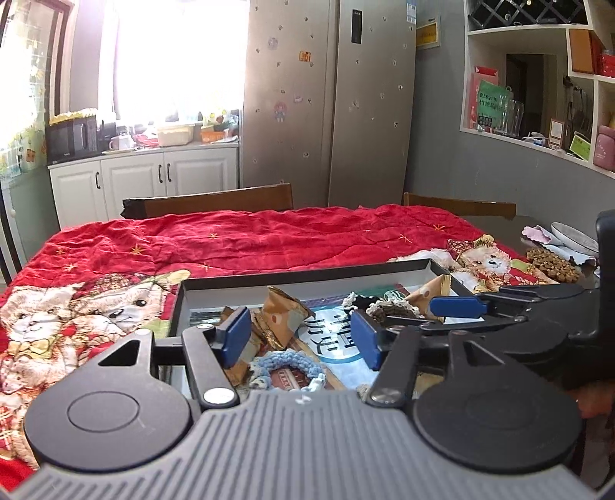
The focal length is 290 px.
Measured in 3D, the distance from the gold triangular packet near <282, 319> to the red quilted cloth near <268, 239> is 225 mm.
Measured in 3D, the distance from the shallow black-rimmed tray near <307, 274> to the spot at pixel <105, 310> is 254 mm.
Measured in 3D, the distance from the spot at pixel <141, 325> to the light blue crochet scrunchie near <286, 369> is 168 mm.
